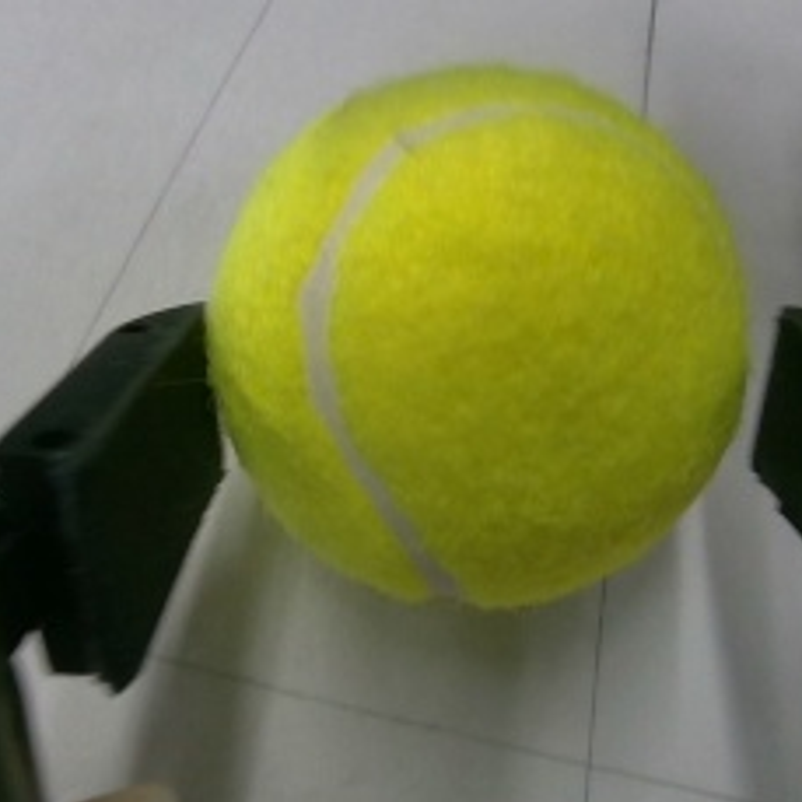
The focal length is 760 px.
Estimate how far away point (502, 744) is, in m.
0.109
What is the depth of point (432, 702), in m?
0.110
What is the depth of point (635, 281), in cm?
7.3
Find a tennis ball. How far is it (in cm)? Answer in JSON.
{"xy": [481, 295], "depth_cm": 7.0}
